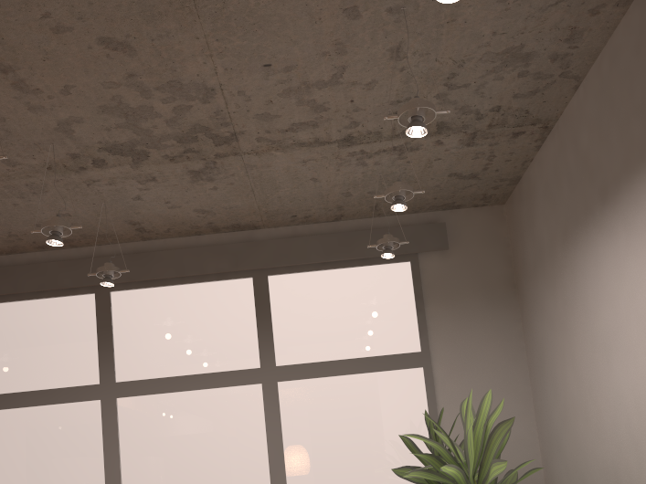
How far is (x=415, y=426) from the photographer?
491cm

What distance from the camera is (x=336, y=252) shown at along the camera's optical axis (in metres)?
5.18

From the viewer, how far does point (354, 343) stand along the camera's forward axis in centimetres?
506

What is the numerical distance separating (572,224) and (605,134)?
62 cm

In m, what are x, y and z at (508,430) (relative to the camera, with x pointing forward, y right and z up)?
(3.33, 0.78, -0.79)

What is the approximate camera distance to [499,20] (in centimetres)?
310

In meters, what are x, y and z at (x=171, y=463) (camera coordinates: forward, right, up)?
(4.88, -0.94, -1.37)

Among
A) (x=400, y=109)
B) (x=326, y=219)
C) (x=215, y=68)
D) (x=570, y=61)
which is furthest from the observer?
(x=326, y=219)

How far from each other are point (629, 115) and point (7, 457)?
402 centimetres

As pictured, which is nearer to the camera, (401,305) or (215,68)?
(215,68)

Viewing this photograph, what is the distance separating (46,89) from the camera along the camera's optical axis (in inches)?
128

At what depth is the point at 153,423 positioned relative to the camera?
4.95 m

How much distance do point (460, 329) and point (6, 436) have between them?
9.63ft

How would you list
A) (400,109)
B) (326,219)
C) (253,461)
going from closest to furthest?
(400,109), (253,461), (326,219)

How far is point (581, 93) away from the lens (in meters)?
3.70

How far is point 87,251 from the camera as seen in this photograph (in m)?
5.27

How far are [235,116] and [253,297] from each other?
69.2 inches

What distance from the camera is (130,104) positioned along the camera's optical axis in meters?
3.44

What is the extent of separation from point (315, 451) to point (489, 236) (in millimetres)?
1770

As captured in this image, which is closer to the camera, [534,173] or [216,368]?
[534,173]

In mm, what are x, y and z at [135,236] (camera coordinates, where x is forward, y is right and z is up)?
(5176, -1195, 28)

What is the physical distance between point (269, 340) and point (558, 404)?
5.91 ft
